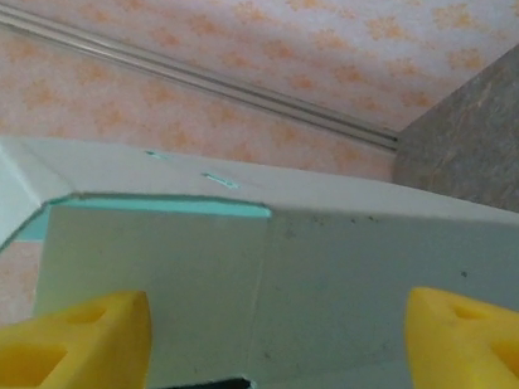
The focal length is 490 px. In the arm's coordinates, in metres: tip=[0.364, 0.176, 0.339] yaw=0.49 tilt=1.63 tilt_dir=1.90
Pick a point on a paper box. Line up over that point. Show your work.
Paper box: pixel (276, 273)
Spot straight below the gripper: (276, 310)
Gap right in the image ~ -0.004 m
Gap up in the image ~ 0.019 m
Image right, in the arm's axes = (cos(yaw), sin(yaw)) = (cos(0.49), sin(0.49)) = (0.882, 0.471)
Image up, in the arm's axes = (-sin(yaw), cos(yaw)) = (-0.471, 0.882)
Move = gap right * image right + gap up * image up = -0.004 * (0.882, 0.471) + 0.019 * (-0.471, 0.882) = (-0.012, 0.015) m
New position = tip + move = (0.364, 0.176) + (-0.012, 0.015) = (0.352, 0.191) m
Length of the move = sqrt((-0.012)**2 + 0.015**2) = 0.019 m
Lined up to begin with (within 0.02 m)? 0.019 < 0.02, so yes
